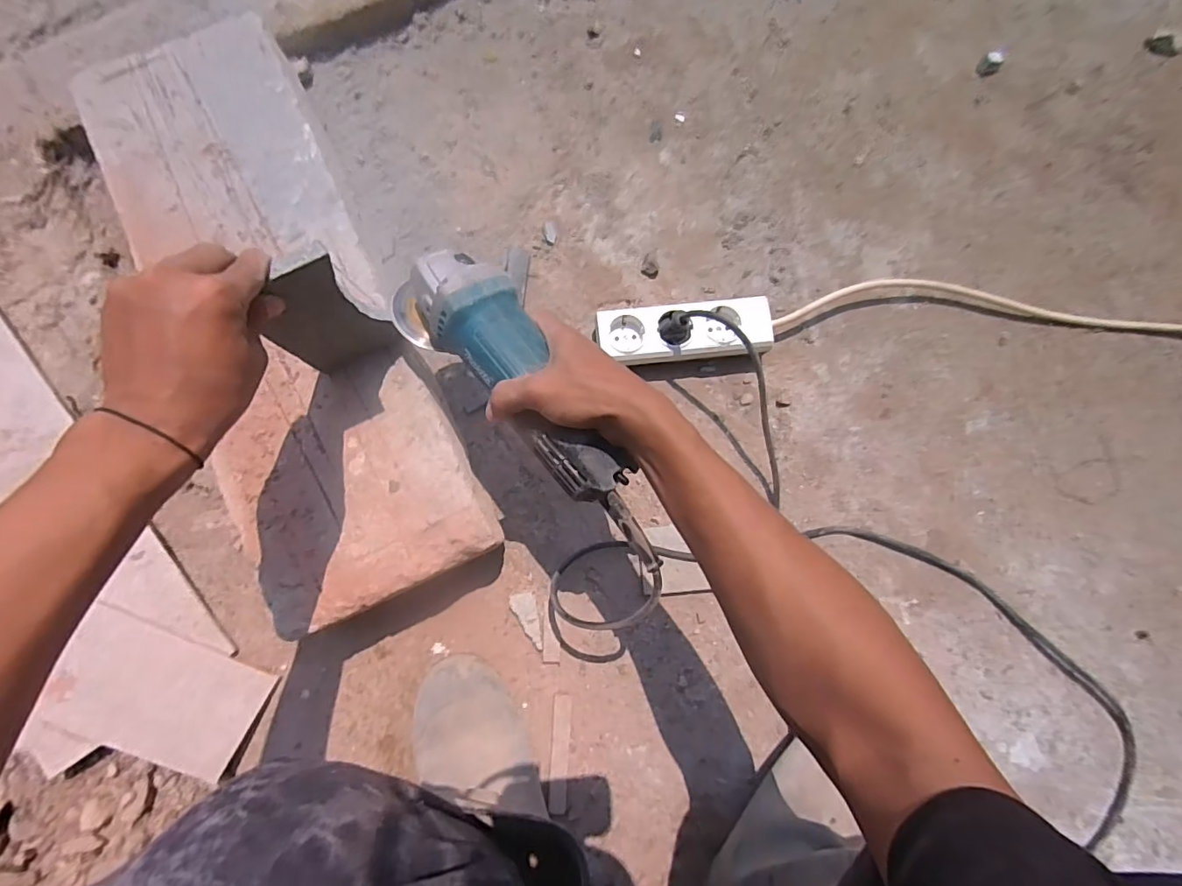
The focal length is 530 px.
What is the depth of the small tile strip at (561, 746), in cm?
52.2
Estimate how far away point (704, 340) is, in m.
0.556
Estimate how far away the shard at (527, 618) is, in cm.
53.7
